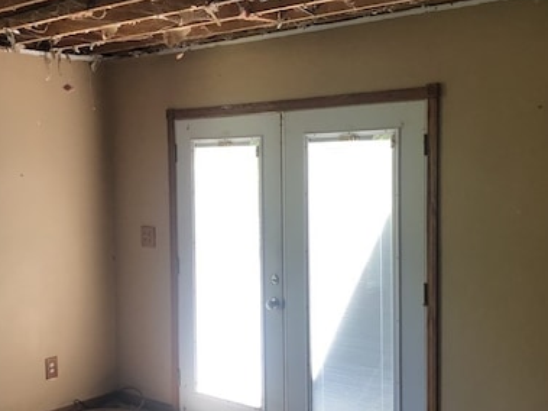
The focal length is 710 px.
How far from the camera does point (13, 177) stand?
13.7 feet

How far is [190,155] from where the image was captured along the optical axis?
14.1ft

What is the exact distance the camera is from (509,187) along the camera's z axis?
125 inches

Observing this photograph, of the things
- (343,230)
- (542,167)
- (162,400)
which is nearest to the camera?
(542,167)

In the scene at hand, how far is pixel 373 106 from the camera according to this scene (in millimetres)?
3523

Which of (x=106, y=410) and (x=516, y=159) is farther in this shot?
(x=106, y=410)

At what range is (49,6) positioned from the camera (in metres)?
3.13

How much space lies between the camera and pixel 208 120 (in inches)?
165

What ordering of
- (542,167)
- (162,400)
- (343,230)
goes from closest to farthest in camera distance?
(542,167)
(343,230)
(162,400)

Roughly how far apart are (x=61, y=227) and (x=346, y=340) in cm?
195

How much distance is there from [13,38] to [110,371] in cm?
226

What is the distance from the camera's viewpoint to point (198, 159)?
4.27 m

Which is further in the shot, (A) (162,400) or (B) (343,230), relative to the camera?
(A) (162,400)

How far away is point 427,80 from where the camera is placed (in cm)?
337

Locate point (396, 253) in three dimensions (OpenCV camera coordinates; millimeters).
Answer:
(597, 236, 3490)

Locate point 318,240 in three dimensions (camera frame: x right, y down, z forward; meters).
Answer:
(0.23, 0.19, 3.76)

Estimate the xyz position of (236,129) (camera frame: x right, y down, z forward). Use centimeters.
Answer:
(-22, -44, 406)

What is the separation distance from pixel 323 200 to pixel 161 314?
145cm

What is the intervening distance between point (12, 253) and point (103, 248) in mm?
671

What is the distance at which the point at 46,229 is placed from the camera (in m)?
4.35

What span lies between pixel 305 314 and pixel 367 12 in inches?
62.7

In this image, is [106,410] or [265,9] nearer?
[265,9]

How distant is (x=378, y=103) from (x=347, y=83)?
0.71ft
